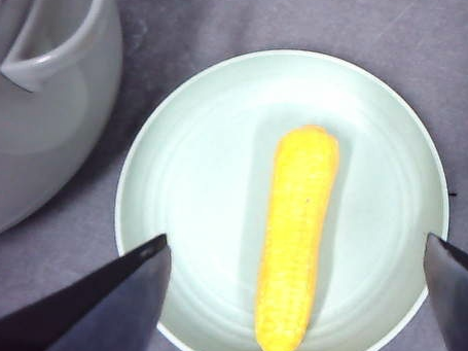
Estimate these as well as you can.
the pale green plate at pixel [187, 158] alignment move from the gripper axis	0.073 metres to the left and 0.041 metres down.
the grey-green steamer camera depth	0.218 metres.
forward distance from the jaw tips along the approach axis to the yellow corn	0.111 metres.
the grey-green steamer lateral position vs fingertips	0.124 metres to the left.
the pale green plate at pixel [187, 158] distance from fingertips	0.192 metres.
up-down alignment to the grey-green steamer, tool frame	0.024 metres up.
